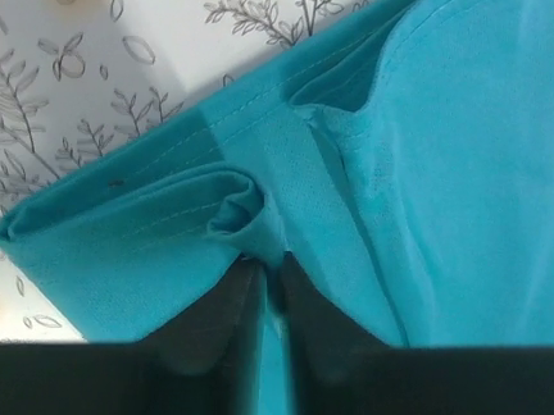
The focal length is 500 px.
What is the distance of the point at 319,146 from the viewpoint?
178mm

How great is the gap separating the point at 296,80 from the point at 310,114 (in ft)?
0.04

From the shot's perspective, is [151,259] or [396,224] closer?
[151,259]

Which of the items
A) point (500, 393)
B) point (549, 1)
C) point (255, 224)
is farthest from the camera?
point (549, 1)

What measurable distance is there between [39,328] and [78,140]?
71 millimetres

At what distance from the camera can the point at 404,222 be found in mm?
209

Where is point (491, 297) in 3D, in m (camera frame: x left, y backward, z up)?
(-0.114, -0.268, -0.048)

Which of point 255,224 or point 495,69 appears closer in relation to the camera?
point 255,224

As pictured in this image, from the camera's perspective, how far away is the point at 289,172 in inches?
7.09

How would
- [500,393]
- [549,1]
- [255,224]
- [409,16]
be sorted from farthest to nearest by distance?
[549,1] → [409,16] → [255,224] → [500,393]

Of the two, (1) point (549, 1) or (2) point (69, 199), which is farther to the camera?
(1) point (549, 1)

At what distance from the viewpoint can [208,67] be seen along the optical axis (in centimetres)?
15.4

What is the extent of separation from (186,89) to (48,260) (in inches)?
2.68

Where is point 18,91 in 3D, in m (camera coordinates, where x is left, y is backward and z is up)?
(0.070, -0.135, 0.032)

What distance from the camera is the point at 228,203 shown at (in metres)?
0.15

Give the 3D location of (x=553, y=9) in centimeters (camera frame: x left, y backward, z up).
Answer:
(-10.7, -19.3, 7.7)

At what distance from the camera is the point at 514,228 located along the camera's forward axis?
24.7 centimetres

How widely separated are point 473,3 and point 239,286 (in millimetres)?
133

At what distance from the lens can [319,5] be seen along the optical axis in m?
0.16

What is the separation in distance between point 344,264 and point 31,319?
0.12m

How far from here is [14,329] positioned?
170mm

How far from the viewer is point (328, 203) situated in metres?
0.19

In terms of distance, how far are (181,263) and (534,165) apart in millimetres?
167
